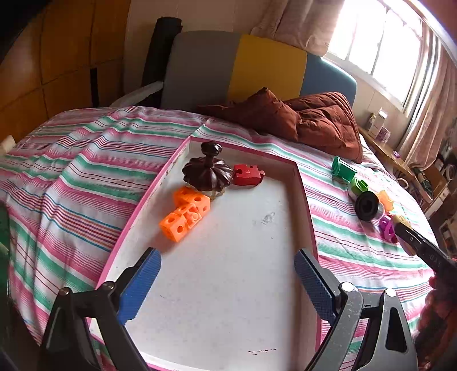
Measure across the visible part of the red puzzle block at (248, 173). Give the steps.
True size: about 3.2 cm
Edges: (248, 186), (249, 165)
Size in the image = sqrt((249 - 248)^2 + (186 - 165)^2) = 21 px
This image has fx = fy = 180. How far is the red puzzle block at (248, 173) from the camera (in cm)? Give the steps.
Depth = focal length * true size / size in the image = 180 * 3.2 / 21 = 27.4 cm
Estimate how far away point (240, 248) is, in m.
0.18
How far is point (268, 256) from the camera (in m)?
0.18
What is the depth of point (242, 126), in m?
0.42
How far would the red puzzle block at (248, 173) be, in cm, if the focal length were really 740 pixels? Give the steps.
Depth = focal length * true size / size in the image = 740 * 3.2 / 21 = 112.8 cm
